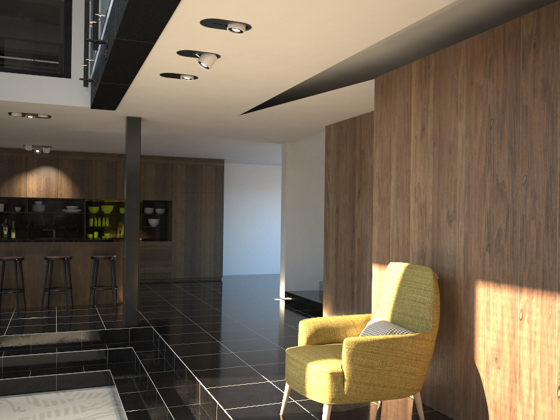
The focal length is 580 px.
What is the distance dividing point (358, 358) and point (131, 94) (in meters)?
3.87

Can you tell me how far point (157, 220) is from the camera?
42.5ft

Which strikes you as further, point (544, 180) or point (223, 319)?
point (223, 319)

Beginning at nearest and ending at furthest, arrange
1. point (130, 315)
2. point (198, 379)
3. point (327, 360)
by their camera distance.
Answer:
point (327, 360) → point (198, 379) → point (130, 315)

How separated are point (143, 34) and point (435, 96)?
2.17 metres

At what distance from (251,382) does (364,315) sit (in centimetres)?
122

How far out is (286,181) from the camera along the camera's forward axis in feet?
32.5

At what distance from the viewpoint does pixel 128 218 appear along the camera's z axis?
7480 millimetres

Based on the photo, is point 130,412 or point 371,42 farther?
point 130,412

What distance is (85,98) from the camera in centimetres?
690

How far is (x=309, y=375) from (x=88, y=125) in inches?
234

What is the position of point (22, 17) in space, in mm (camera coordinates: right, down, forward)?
(-12227, -9154, 27870)

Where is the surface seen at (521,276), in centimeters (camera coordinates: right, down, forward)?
(148, 41, 350)

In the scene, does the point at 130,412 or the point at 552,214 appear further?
the point at 130,412

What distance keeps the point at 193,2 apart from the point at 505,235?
240 centimetres

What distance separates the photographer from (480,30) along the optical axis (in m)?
4.81

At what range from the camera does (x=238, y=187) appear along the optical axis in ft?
46.1

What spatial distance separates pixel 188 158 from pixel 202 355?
7345 millimetres

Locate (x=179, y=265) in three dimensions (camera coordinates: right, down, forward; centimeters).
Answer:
(-218, 120, 1262)

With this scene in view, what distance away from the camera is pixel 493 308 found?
3.72 metres

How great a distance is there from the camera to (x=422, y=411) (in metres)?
3.94

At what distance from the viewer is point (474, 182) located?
391 centimetres

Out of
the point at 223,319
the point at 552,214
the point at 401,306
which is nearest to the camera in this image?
the point at 552,214
